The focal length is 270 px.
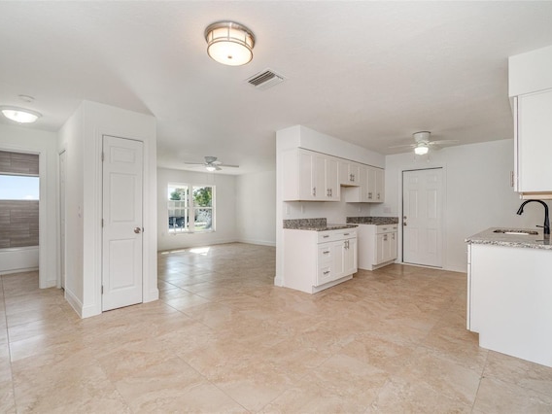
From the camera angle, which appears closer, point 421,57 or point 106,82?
point 421,57

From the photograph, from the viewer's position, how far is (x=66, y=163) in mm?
3989

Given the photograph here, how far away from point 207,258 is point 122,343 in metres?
4.42

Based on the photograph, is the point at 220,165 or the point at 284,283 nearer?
the point at 284,283

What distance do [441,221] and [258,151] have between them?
413 centimetres

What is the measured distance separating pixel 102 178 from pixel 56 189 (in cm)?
180

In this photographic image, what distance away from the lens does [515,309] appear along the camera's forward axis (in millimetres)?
2196

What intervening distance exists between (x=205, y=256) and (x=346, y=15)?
6.49 m

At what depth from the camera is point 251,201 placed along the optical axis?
32.1 feet

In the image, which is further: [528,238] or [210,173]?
[210,173]

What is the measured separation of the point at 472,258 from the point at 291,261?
97.1 inches

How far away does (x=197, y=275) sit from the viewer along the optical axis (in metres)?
5.12

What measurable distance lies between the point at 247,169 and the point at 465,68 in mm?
6968

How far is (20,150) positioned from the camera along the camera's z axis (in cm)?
432

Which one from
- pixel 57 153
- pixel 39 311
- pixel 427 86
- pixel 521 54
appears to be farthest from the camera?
pixel 57 153

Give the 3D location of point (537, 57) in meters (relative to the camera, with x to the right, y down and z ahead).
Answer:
(2.09, -1.19, 2.09)

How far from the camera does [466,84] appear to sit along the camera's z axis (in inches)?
106

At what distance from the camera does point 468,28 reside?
1846 millimetres

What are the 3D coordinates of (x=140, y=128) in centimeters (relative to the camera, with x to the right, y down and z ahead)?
(-178, -103, 366)

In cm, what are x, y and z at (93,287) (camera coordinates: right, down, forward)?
(-212, 94, 327)

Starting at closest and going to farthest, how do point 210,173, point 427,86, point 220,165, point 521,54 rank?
point 521,54 < point 427,86 < point 220,165 < point 210,173

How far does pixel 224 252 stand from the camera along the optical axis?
25.9ft

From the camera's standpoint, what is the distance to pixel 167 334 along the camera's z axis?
8.90 feet
